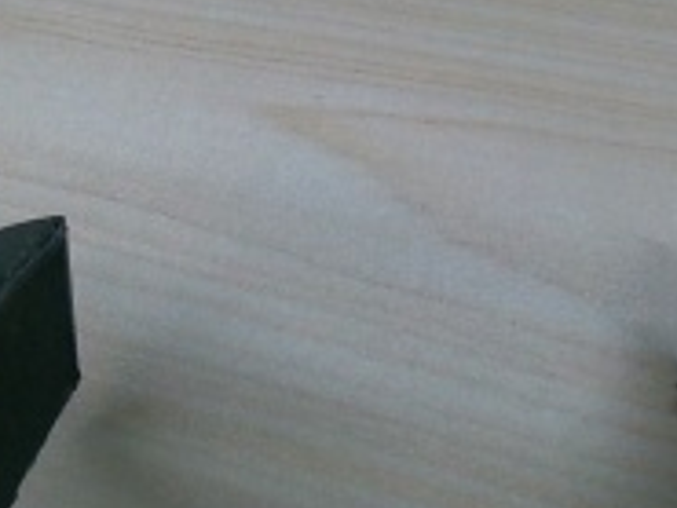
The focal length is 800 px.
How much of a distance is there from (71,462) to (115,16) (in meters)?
0.079

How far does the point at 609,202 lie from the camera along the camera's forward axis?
0.388 feet

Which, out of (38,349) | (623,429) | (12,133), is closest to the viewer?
(38,349)

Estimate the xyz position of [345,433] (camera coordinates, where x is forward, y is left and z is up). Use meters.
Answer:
(0.105, -0.001, -0.023)

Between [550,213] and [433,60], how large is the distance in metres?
0.033

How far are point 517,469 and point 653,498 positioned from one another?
0.016 meters

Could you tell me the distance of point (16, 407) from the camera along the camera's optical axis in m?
0.076

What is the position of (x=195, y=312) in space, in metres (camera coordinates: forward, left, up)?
(0.113, 0.020, -0.008)

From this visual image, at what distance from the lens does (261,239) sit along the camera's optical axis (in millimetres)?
118

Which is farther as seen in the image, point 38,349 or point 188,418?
point 188,418

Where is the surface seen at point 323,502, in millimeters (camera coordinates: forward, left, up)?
(101, 2, -31)

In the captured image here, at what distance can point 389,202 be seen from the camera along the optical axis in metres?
0.120

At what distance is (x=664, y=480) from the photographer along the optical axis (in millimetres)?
101

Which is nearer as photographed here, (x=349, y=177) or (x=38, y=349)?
(x=38, y=349)

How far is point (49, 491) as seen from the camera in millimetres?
103

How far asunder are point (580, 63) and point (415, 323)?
5.3 cm

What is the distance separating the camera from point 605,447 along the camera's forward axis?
0.336 feet

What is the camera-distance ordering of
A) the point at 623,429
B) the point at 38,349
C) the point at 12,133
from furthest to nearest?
1. the point at 12,133
2. the point at 623,429
3. the point at 38,349

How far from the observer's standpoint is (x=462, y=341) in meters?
0.110

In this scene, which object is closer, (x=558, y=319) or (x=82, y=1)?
(x=558, y=319)

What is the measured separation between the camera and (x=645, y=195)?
0.119m
